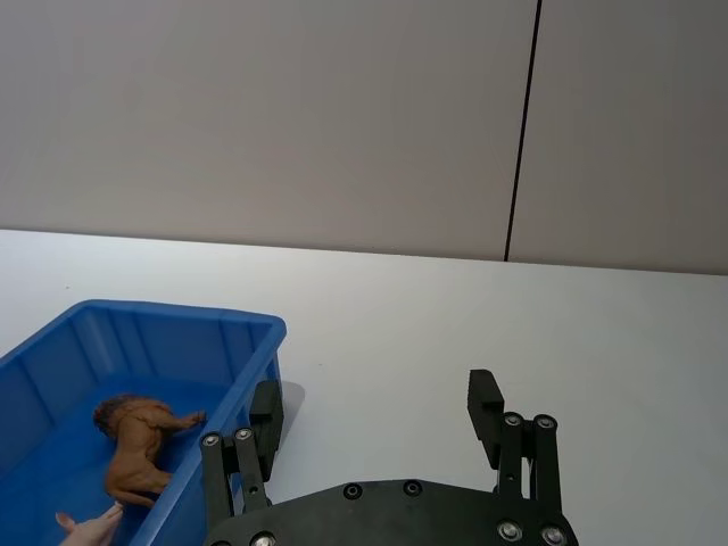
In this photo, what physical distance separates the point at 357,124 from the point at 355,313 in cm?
21.1

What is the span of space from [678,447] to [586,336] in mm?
122

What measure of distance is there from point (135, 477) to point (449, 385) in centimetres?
23.3

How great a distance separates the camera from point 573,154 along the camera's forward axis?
1.544 feet

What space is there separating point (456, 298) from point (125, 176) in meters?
0.45

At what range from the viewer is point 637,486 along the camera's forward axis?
285mm

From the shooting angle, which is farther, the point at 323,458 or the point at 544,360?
the point at 544,360

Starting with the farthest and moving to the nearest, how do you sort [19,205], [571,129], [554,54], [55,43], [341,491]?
[19,205] → [55,43] → [571,129] → [554,54] → [341,491]

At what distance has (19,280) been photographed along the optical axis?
52.6 centimetres

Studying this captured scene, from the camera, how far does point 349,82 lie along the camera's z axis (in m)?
0.48

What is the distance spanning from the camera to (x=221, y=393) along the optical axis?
1.172ft

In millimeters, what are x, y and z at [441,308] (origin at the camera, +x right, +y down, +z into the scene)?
(81, 36, 456)

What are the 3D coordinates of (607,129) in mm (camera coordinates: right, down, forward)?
(249, -147, 451)

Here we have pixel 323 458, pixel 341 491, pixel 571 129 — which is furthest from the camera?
pixel 571 129

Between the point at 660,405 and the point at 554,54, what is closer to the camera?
the point at 660,405

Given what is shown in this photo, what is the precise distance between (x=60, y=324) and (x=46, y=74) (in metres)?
0.37

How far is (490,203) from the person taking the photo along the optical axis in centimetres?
51.6

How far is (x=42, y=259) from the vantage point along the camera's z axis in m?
0.57

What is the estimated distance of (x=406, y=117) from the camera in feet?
1.59

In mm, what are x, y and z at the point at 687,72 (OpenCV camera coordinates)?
(301, -187, 412)

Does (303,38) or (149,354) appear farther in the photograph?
(303,38)

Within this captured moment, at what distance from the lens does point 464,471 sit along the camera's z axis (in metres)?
0.30

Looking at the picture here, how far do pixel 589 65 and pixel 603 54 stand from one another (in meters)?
0.01
